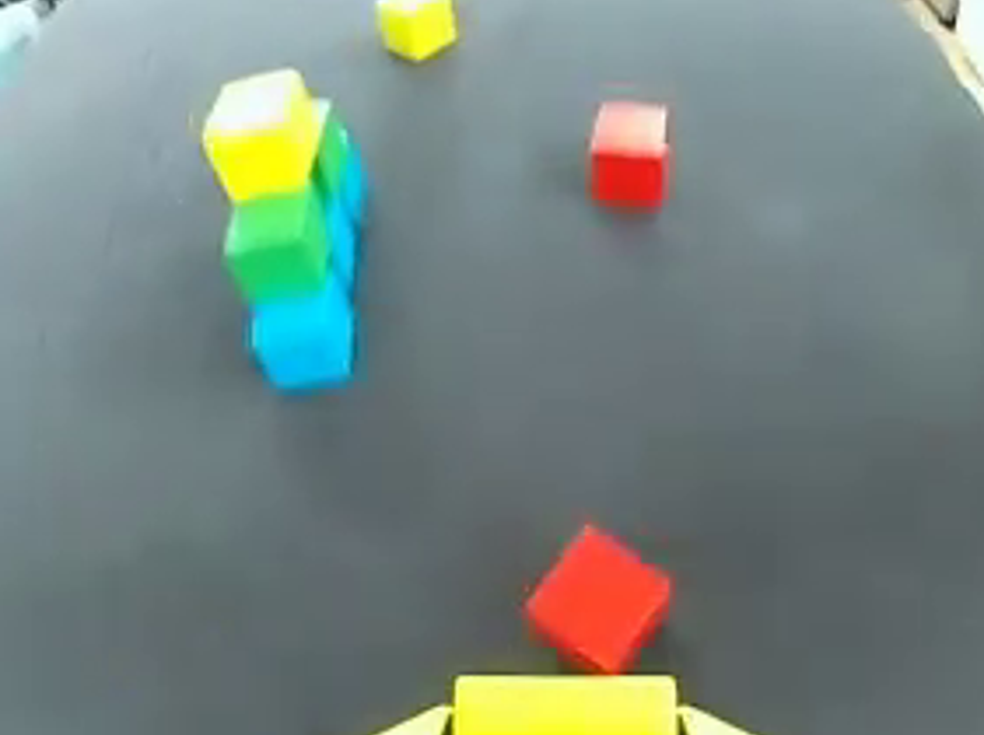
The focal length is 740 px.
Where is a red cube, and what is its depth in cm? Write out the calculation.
Pixel: (604, 600)
Edge pixels: (561, 653), (636, 553)
Span in the image = √((636 - 561)² + (653 - 553)²) = 125 px
Real span ≈ 3.6 cm
Depth = focal length × real span / span in the image = 740 × 3.6 / 125 = 21.3 cm
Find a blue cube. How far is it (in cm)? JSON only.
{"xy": [306, 334], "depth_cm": 24.9}
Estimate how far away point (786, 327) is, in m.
0.276
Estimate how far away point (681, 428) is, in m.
0.258
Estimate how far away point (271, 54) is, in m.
0.387
